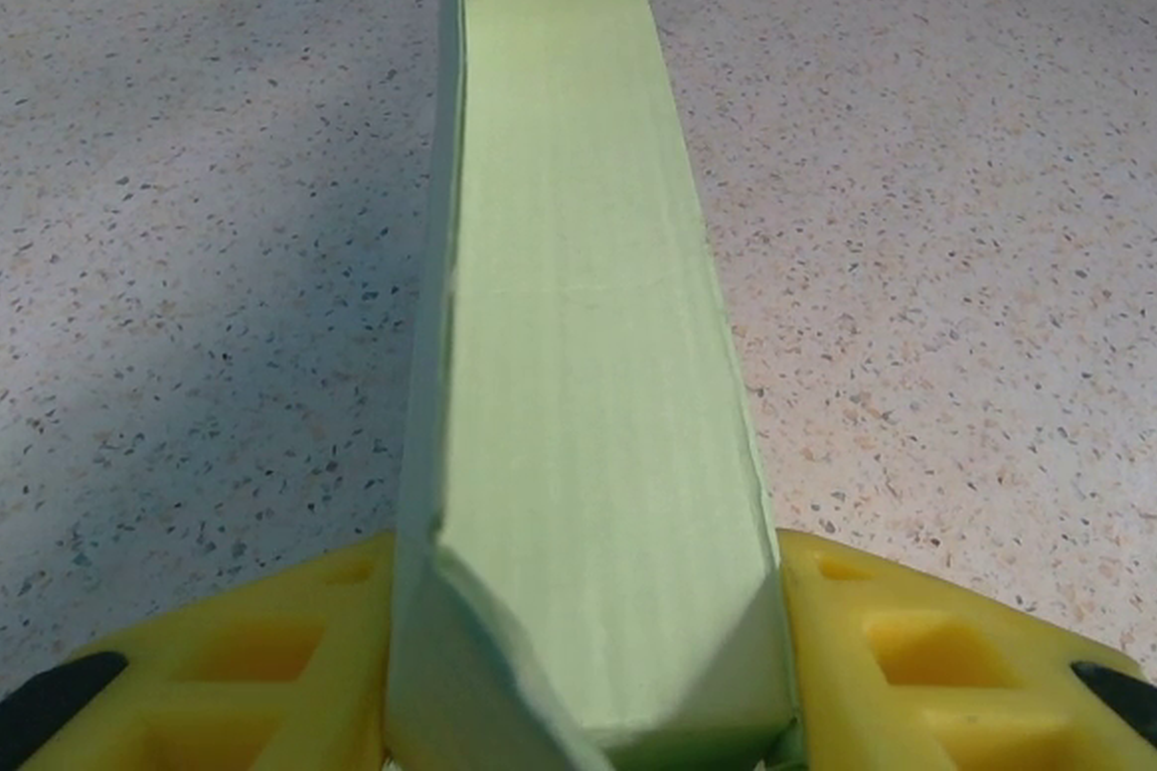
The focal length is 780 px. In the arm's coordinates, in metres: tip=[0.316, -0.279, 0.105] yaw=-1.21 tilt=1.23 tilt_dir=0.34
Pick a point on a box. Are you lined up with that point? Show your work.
Box: pixel (571, 314)
Going straight down, the gripper lands at: (590, 577)
Offset right in the image ≈ -0.004 m
Offset up in the image ≈ 0.027 m
Image right, in the arm's axes = (cos(yaw), sin(yaw)) = (cos(-1.21), sin(-1.21)) = (0.353, -0.936)
Image up, in the arm's axes = (-sin(yaw), cos(yaw)) = (0.936, 0.353)
Move = offset right × image right + offset up × image up = -0.004 × (0.353, -0.936) + 0.027 × (0.936, 0.353) = (0.024, 0.013) m
Goal = tip + move = (0.316, -0.279) + (0.024, 0.013) = (0.340, -0.266) m
Length of the move = √(0.024² + 0.013²) = 0.027 m
Lined up (within 0.02 m)? 0.027 ≥ 0.02, so no
